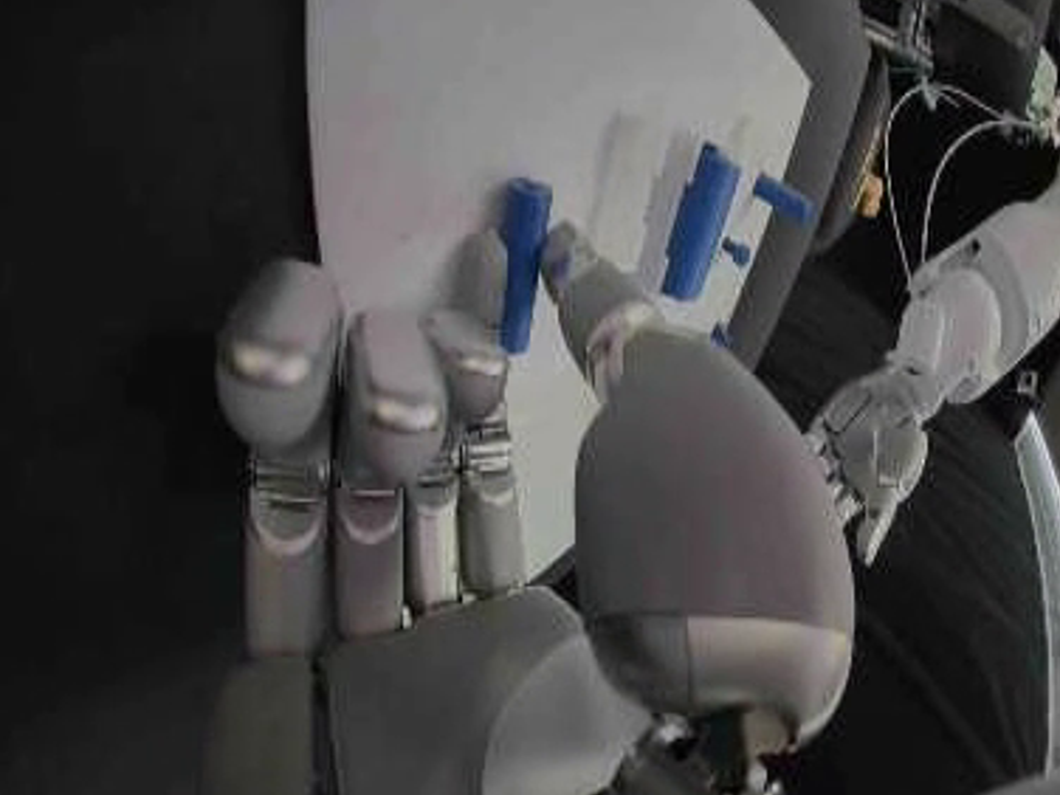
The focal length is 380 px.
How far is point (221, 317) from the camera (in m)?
0.090
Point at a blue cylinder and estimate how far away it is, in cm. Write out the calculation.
Location: (706, 204)
Endpoints: (674, 298), (721, 156)
Span in pixels = √((721 − 674)² + (298 − 156)²) = 150 px
Physical span ≈ 6.3 cm
Distance from the camera = focal length × physical span / span in pixels = 380 × 6.3 / 150 = 16.0 cm
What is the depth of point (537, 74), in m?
0.110
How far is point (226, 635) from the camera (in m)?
0.135
